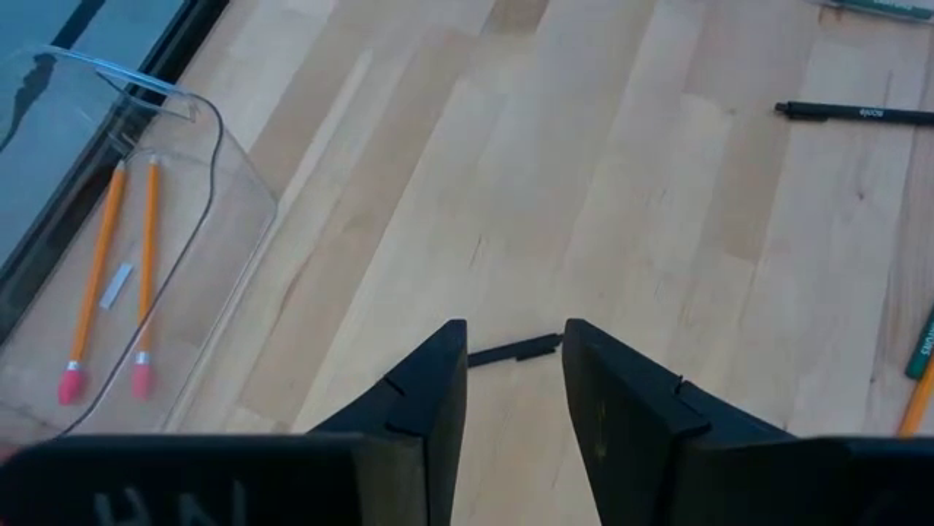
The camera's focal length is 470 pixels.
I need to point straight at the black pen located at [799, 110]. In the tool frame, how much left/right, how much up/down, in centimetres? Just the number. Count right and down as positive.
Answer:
(+26, -5)
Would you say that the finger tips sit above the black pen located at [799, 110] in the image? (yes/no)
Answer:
No.
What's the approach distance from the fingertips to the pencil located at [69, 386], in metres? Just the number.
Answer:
0.20
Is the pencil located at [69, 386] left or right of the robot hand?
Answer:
left
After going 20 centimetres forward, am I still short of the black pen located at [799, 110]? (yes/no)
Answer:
Yes.
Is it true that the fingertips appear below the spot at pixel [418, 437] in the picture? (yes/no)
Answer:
No.
